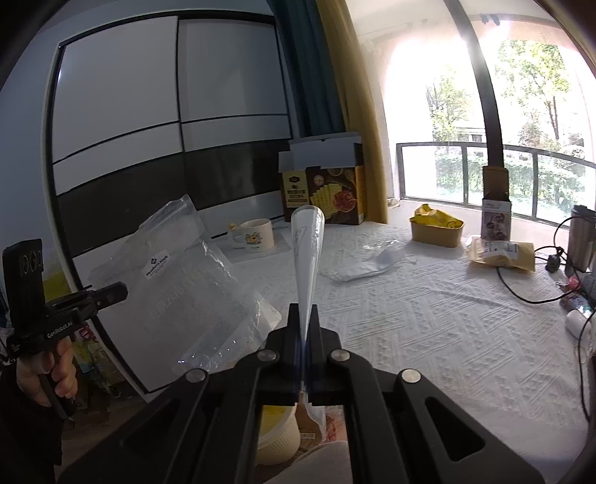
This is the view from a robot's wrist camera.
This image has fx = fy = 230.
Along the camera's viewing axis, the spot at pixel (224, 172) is 87.6 centimeters out.
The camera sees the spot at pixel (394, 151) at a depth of 225.5 centimeters.
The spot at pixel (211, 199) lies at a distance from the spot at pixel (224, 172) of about 12.6 centimeters.
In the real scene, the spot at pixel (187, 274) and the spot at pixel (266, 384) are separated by 21.5 centimeters, point to point.
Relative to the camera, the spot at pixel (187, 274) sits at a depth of 24.6 centimeters.
